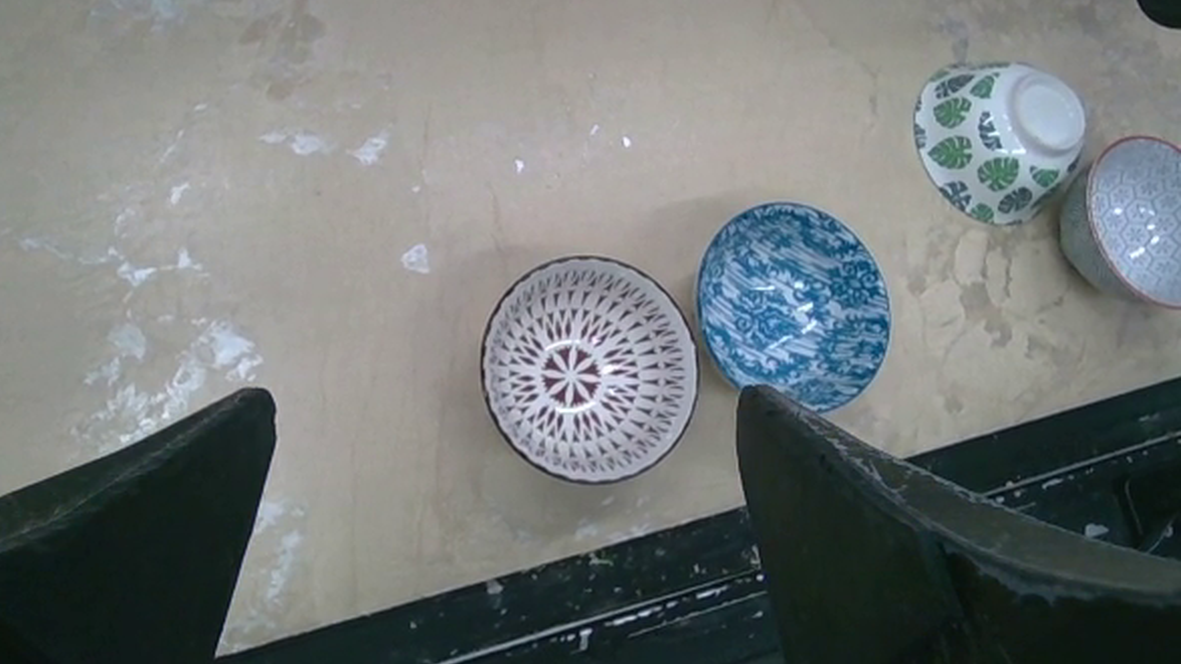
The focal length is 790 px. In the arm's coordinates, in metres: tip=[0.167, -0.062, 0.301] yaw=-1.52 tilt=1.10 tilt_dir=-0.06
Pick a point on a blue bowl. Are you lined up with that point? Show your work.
Blue bowl: at (793, 304)
Going straight down, the gripper lands at: (410, 451)
Offset right in the image ≈ 0.227 m
Offset up in the image ≈ 0.089 m
Image right, in the arm's axes = (cos(yaw), sin(yaw)) = (cos(-1.52), sin(-1.52)) = (0.051, -0.999)
Image up, in the arm's axes = (-sin(yaw), cos(yaw)) = (0.999, 0.051)
Move = offset right × image right + offset up × image up = 0.227 × (0.051, -0.999) + 0.089 × (0.999, 0.051) = (0.100, -0.222) m
New position = tip + move = (0.167, -0.062) + (0.100, -0.222) = (0.267, -0.284) m
Length of the move = √(0.100² + (-0.222)²) = 0.243 m
Lined up (within 0.02 m)? 0.243 ≥ 0.02, so no
